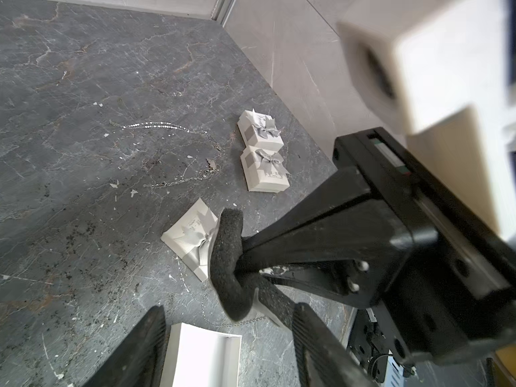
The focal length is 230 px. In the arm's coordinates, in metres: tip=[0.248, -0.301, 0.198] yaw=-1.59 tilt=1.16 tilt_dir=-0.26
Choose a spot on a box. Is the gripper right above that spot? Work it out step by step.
Box: at (203, 363)
Going straight down, the gripper lands at: (143, 347)
Gap right in the image ≈ 0.067 m
Gap up in the image ≈ -0.012 m
Image right, in the arm's axes = (cos(yaw), sin(yaw)) = (cos(-1.59), sin(-1.59)) = (-0.019, -1.000)
Image up, in the arm's axes = (-sin(yaw), cos(yaw)) = (1.000, -0.019)
Move = gap right · image right + gap up · image up = 0.067 · (-0.019, -1.000) + (-0.012) · (1.000, -0.019) = (-0.013, -0.067) m
New position = tip + move = (0.248, -0.301) + (-0.013, -0.067) = (0.235, -0.368) m
Length of the move = √((-0.013)² + (-0.067)²) = 0.068 m
Lined up (within 0.02 m)? 0.068 ≥ 0.02, so no
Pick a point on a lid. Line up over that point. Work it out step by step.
Lid: at (187, 236)
Going straight down, the gripper lands at: (143, 347)
Gap right in the image ≈ 0.025 m
Gap up in the image ≈ 0.108 m
Image right, in the arm's axes = (cos(yaw), sin(yaw)) = (cos(-1.59), sin(-1.59)) = (-0.019, -1.000)
Image up, in the arm's axes = (-sin(yaw), cos(yaw)) = (1.000, -0.019)
Move = gap right · image right + gap up · image up = 0.025 · (-0.019, -1.000) + 0.108 · (1.000, -0.019) = (0.108, -0.027) m
New position = tip + move = (0.248, -0.301) + (0.108, -0.027) = (0.356, -0.328) m
Length of the move = √(0.108² + (-0.027)²) = 0.111 m
Already lined up (within 0.02 m)? 0.111 ≥ 0.02, so no
